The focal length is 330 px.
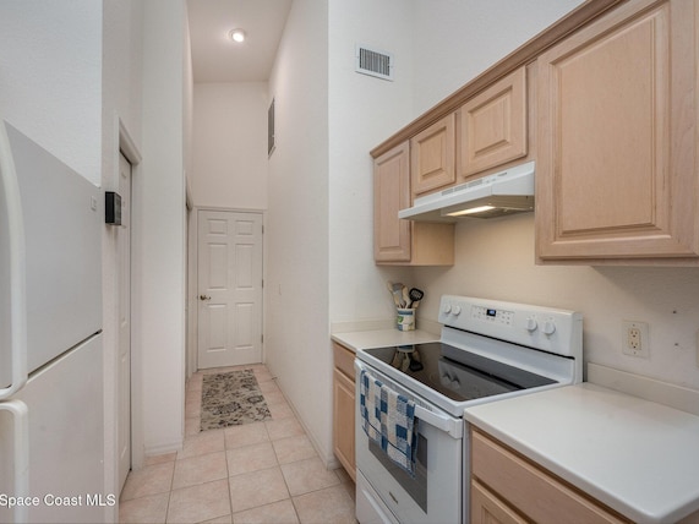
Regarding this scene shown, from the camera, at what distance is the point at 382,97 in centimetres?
243

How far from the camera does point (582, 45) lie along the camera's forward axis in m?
1.08

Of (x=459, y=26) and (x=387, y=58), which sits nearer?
(x=459, y=26)

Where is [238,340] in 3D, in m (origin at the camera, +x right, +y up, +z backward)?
(-1.51, -1.07, -4.37)

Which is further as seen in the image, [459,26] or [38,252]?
[459,26]

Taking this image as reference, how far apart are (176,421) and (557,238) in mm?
2700

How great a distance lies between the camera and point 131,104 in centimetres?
194

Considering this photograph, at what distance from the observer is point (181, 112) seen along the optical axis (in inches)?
98.1

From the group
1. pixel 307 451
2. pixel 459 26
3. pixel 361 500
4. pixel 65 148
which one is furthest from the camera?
pixel 307 451

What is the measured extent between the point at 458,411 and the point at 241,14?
12.8 ft

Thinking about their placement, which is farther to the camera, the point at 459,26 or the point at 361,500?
the point at 459,26

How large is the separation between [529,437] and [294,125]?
296cm

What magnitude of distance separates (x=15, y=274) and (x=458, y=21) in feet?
8.20

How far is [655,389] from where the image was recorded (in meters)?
1.18

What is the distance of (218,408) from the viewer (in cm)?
310

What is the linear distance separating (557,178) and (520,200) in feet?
0.78

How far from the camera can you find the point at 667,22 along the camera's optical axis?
89 cm

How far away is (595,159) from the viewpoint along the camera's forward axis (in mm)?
1050

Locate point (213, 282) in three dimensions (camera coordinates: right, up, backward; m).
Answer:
(-1.80, -0.27, -4.26)

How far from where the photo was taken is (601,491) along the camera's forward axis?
2.43 ft

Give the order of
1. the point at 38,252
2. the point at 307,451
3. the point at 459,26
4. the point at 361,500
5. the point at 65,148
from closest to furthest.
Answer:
the point at 38,252
the point at 65,148
the point at 361,500
the point at 459,26
the point at 307,451

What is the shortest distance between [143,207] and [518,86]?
7.90 feet

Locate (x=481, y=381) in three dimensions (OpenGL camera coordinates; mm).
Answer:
(557, -505, -1398)
